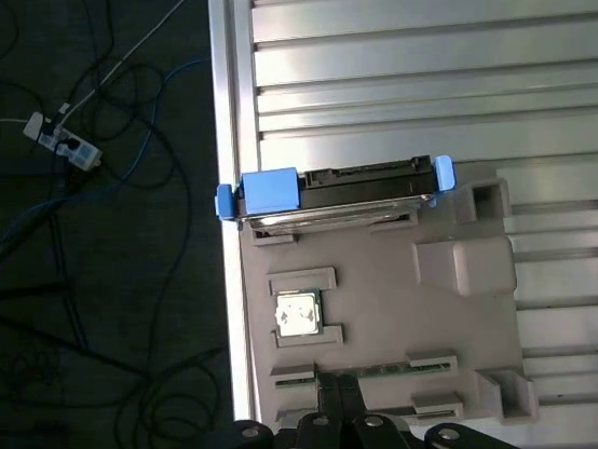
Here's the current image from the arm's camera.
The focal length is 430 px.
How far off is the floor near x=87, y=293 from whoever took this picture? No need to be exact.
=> 1.18 meters
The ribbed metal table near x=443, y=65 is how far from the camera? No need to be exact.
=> 0.36 meters
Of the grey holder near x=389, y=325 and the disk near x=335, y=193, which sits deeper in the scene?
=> The grey holder
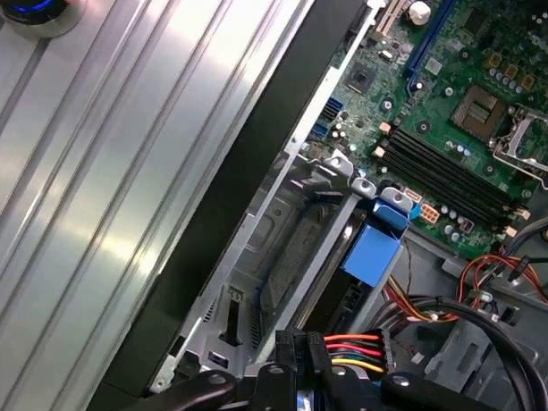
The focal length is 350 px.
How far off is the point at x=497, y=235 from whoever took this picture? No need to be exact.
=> 0.33 meters
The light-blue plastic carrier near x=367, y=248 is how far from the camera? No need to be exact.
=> 0.18 meters
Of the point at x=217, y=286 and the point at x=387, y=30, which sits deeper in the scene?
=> The point at x=387, y=30
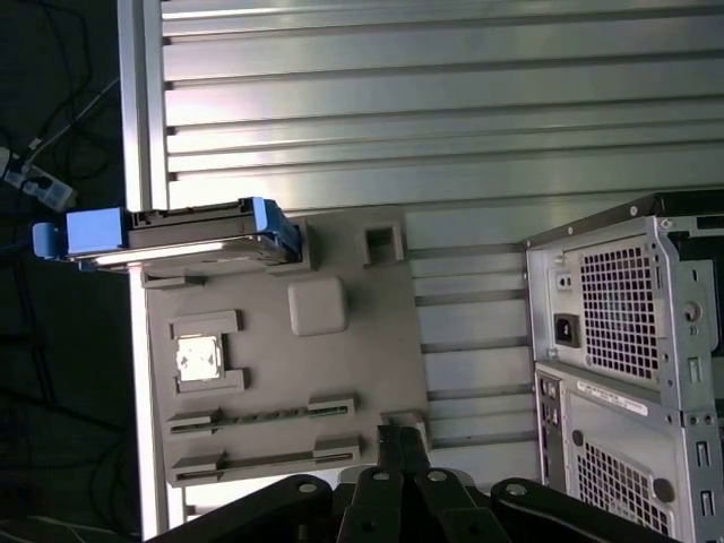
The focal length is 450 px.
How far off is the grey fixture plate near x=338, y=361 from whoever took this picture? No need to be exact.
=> 0.36 meters
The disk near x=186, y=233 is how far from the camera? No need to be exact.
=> 0.22 meters
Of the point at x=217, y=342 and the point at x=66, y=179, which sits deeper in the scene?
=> The point at x=66, y=179
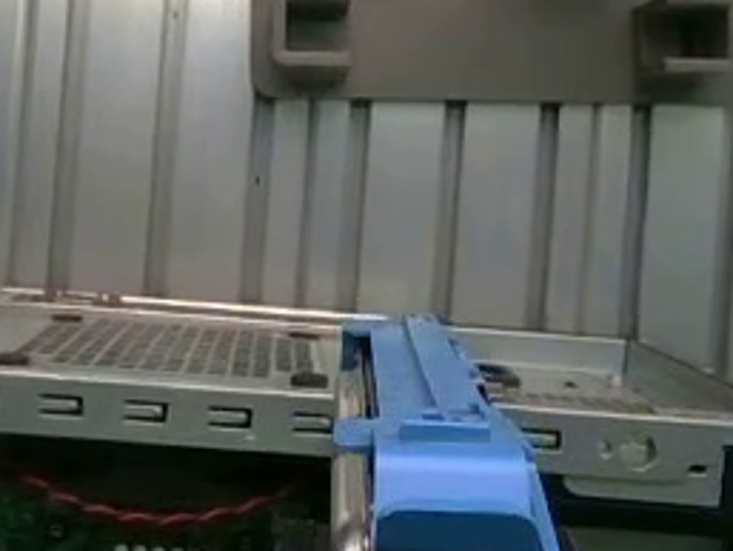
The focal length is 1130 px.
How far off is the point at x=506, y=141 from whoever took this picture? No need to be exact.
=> 0.47 meters
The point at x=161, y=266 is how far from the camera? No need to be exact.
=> 0.46 meters
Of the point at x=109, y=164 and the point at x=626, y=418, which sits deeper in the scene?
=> The point at x=109, y=164
